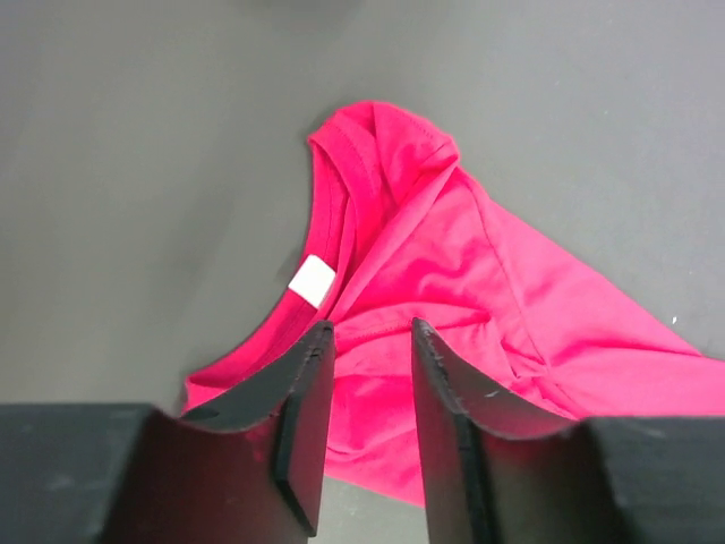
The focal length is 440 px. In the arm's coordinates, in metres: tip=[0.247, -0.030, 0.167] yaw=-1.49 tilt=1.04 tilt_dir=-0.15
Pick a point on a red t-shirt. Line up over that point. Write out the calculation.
Red t-shirt: at (453, 261)
Spot straight below the gripper: (290, 329)
Error right in the image: about 0.113 m
Error up in the image: about 0.049 m
Image right, in the arm's axes = (cos(yaw), sin(yaw)) = (cos(-1.49), sin(-1.49)) = (0.081, -0.997)
Image up, in the arm's axes = (-sin(yaw), cos(yaw)) = (0.997, 0.081)
Move = error right * image right + error up * image up = 0.113 * (0.081, -0.997) + 0.049 * (0.997, 0.081) = (0.058, -0.109) m
New position = tip + move = (0.247, -0.030) + (0.058, -0.109) = (0.305, -0.139) m
Distance to move = sqrt(0.058^2 + (-0.109)^2) = 0.123 m
Lined up before moving (within 0.02 m)? 0.123 >= 0.02, so no
